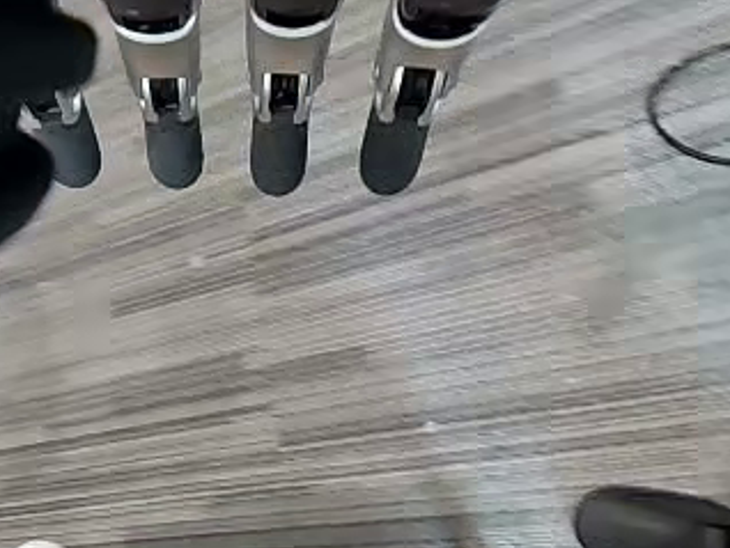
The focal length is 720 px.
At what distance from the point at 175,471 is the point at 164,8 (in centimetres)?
72.5

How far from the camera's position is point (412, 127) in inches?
6.64

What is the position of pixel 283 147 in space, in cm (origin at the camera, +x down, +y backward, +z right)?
(-3.1, -18.1, -2.0)

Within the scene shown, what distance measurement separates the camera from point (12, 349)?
0.90 m

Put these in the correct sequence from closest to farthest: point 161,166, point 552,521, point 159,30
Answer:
point 159,30 → point 161,166 → point 552,521

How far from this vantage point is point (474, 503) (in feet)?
2.15

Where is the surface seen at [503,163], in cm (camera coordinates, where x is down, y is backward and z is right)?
(-9.6, -69.6, 11.9)

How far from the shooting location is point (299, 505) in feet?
2.34

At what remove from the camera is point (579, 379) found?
0.65 meters

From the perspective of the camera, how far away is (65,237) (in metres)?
0.88

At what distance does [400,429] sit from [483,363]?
0.319 ft

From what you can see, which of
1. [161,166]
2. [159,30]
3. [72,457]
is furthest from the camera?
[72,457]

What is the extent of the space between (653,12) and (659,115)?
87 millimetres

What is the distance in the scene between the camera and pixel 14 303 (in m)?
0.91

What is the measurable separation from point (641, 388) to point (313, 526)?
0.32 m

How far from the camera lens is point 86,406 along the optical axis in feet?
2.75

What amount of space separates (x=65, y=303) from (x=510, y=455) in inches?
22.08

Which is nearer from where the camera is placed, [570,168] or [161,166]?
[161,166]

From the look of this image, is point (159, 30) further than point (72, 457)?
No

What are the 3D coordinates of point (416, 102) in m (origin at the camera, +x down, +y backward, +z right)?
(-0.035, -0.160, 0.010)

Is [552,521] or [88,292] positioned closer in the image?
[552,521]

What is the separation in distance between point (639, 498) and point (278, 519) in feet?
1.07

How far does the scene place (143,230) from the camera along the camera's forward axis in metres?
0.83
